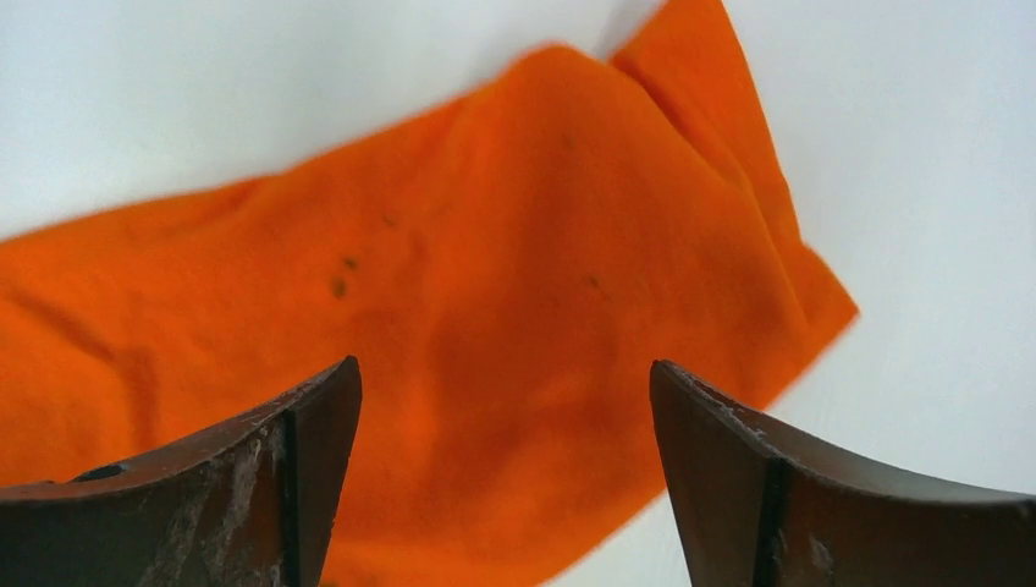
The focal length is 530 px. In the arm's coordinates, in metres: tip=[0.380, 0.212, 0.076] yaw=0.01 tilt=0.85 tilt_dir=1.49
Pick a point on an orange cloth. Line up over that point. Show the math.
Orange cloth: at (541, 241)
Where the gripper would land: (492, 347)
Offset right in the image: about 0.017 m
Offset up in the image: about 0.040 m
Image right, in the arm's axes = (cos(yaw), sin(yaw)) = (cos(0.01), sin(0.01)) = (1.000, 0.010)
Image up, in the arm's axes = (-sin(yaw), cos(yaw)) = (-0.010, 1.000)
Move = offset right * image right + offset up * image up = 0.017 * (1.000, 0.010) + 0.040 * (-0.010, 1.000) = (0.017, 0.040) m
Goal = tip + move = (0.380, 0.212) + (0.017, 0.040) = (0.397, 0.252) m
Distance to move = sqrt(0.017^2 + 0.040^2) = 0.043 m
Lined up before moving (within 0.02 m)? 0.043 >= 0.02, so no
